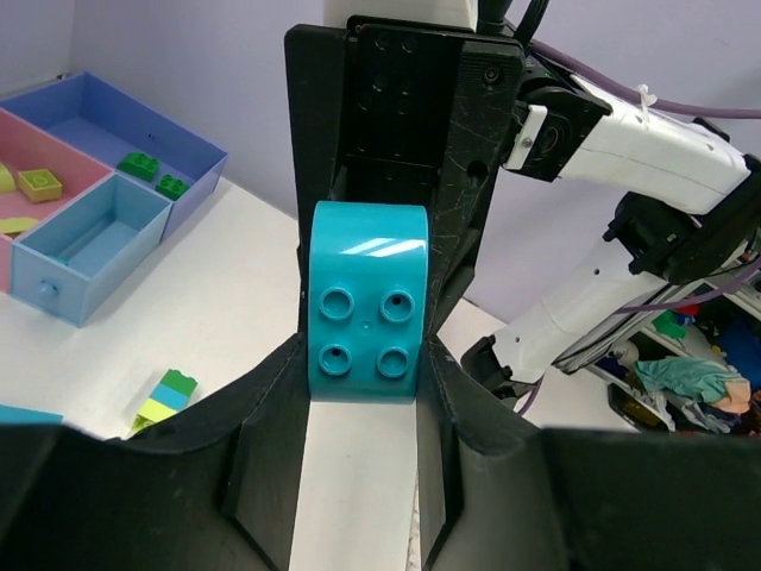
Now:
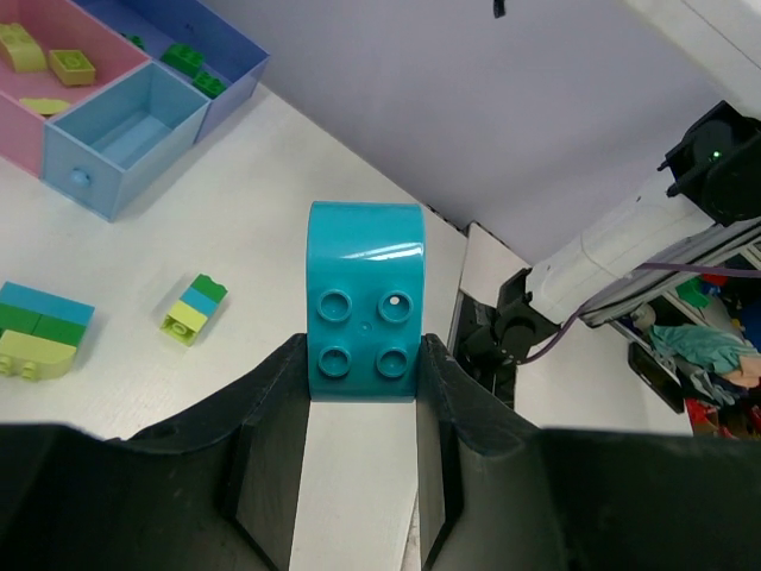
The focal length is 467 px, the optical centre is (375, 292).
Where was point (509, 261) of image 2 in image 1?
[478, 318]
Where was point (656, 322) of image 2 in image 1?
[640, 358]
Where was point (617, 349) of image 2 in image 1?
[597, 392]
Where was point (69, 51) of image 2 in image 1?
[37, 171]
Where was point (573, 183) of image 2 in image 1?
[527, 240]
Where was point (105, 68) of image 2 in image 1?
[71, 183]
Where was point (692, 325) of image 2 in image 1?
[674, 356]
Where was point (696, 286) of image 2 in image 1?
[670, 318]
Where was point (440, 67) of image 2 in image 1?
hidden
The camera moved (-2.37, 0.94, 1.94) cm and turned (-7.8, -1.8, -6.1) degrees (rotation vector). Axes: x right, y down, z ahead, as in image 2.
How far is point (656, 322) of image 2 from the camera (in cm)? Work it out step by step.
Same point in image 1: (640, 358)
Lens distortion: small
Without the rotation = (640, 358) rotated by (7.8, 1.8, 6.1) degrees = (651, 323)
Disparity in x = 651 − 656 = -5 px, too small to triangulate
Depth by eye ≈ 267.3 cm
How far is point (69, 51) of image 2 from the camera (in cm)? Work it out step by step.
Same point in image 1: (37, 171)
Lens distortion: small
Without the rotation = (37, 171) rotated by (7.8, 1.8, 6.1) degrees = (61, 68)
Disparity in y = 68 − 51 = 17 px
Pixels from centre = 68 − 292 = -224 px
Depth = (focal length × move down − pixels from centre × move ahead) ÷ disparity = (467 × 0.94 − (-224) × 1.94) ÷ 17 = (438.98 − (-434.56)) ÷ 17 = 873.54 ÷ 17 = 51.4 cm
